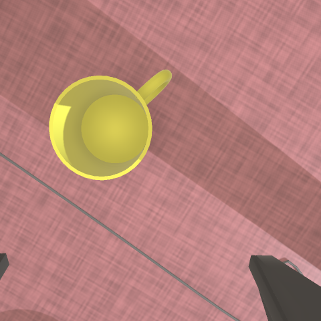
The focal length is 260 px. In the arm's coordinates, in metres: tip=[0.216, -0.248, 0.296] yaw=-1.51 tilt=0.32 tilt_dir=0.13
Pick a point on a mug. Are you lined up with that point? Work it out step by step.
Mug: pixel (104, 125)
Going straight down, the gripper lands at: (144, 168)
Error right in the picture ≈ -0.046 m
Error up in the picture ≈ 0.050 m
Picture right, in the arm's axes = (cos(yaw), sin(yaw)) = (cos(-1.51), sin(-1.51)) = (0.061, -0.998)
Picture up, in the arm's axes = (-sin(yaw), cos(yaw)) = (0.998, 0.061)
Move = error right × picture right + error up × picture up = -0.046 × (0.061, -0.998) + 0.050 × (0.998, 0.061) = (0.047, 0.049) m
Goal = tip + move = (0.216, -0.248) + (0.047, 0.049) = (0.263, -0.199) m
Length of the move = √(0.047² + 0.049²) = 0.068 m
Lined up (within 0.02 m)? 0.068 ≥ 0.02, so no
